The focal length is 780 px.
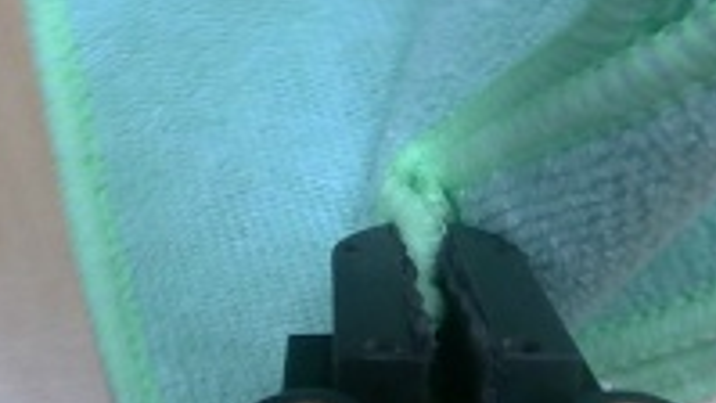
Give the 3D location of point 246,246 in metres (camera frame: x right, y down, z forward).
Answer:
(-0.015, 0.006, 0.102)

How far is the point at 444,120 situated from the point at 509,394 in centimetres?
3.9

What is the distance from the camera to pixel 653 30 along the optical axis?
0.080 meters

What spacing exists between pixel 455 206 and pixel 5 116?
101 mm

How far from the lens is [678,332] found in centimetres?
9.4

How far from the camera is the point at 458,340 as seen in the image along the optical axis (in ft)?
0.261

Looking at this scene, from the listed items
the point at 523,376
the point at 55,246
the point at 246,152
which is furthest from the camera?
the point at 55,246

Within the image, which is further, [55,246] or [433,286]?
[55,246]

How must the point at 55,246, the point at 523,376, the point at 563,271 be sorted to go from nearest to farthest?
the point at 523,376 < the point at 563,271 < the point at 55,246

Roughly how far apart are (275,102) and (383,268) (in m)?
0.039

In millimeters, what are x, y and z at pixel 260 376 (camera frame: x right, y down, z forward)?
(-12, 22, 96)

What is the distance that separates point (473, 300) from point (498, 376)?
0.040 ft

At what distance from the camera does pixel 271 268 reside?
101 mm

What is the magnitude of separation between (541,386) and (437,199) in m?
0.033

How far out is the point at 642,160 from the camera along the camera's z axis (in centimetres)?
8.4

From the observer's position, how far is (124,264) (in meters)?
0.106

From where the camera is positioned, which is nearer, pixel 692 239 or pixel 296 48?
pixel 692 239

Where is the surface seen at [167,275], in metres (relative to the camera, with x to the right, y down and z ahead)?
(-0.025, 0.010, 0.103)

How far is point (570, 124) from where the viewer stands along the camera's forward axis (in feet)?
0.278

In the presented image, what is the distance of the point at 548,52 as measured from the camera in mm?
86

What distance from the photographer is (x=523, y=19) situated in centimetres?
9.1

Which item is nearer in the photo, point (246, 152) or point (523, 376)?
point (523, 376)

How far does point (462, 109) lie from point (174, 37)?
0.179 feet
